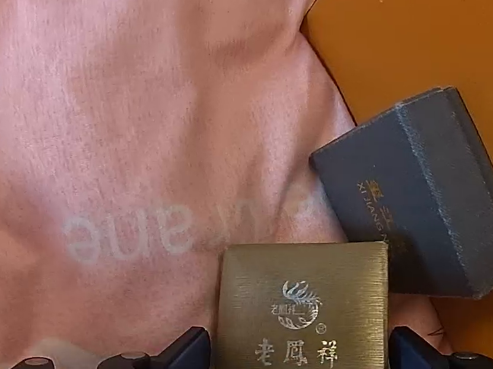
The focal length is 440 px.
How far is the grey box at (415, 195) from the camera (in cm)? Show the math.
Actual span ~ 7.2 cm
Endpoints: (378, 114), (464, 298)
Span in pixels = sqrt((464 - 378)**2 + (298 - 114)**2) = 203 px
Distance = focal length * actual span / span in pixels = 440 * 7.2 / 203 = 15.6 cm
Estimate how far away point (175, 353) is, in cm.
11.2
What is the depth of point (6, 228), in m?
0.129
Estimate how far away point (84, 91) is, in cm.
13.7
